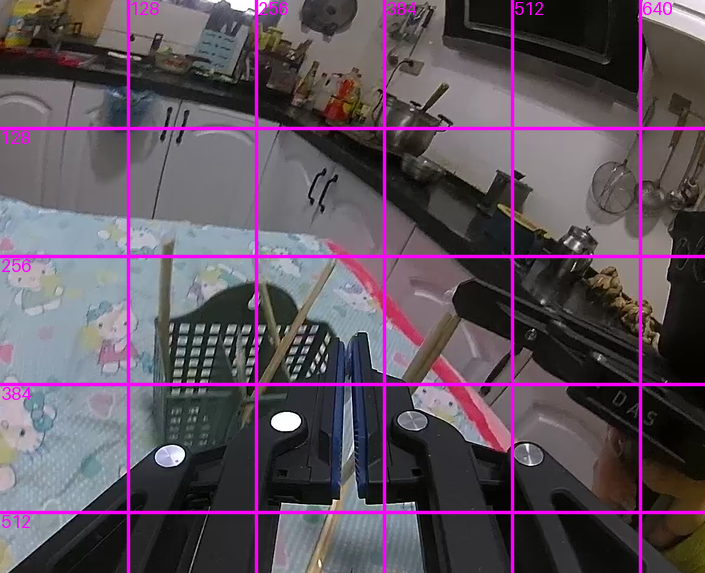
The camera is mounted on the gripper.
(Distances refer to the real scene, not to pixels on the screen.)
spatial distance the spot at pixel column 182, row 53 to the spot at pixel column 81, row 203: 34 inches.
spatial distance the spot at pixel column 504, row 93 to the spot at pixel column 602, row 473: 56 inches.
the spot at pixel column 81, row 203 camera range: 43 inches.
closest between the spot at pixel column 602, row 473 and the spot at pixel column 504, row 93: The spot at pixel column 602, row 473.
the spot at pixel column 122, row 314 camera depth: 16 inches.
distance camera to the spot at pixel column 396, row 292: 34 inches.
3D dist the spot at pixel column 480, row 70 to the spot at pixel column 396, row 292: 42 inches.
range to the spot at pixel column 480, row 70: 50 inches.
